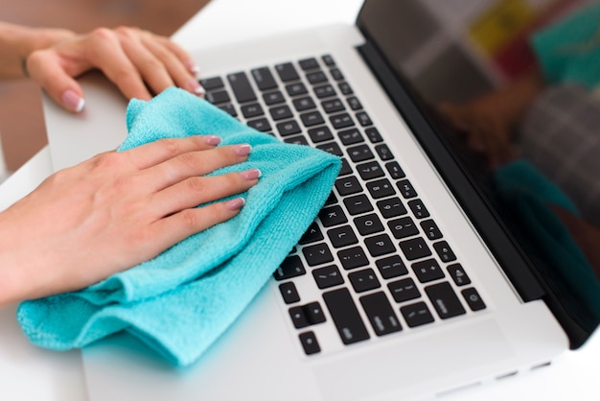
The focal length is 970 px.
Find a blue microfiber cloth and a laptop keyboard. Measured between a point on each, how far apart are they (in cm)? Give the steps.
Blue microfiber cloth: pixel (204, 258), depth ≈ 67.8 cm
Laptop keyboard: pixel (358, 216), depth ≈ 75.2 cm
Offset across the image ≈ 11.6 cm
Depth offset = 75.2 - 67.8 = 7.4 cm
Total distance = √(offset across the image² + depth offset²) = √(11.6² + 7.4²) = 13.8 cm
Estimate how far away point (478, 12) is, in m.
0.804
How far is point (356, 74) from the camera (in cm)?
90.1
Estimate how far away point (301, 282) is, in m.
0.705
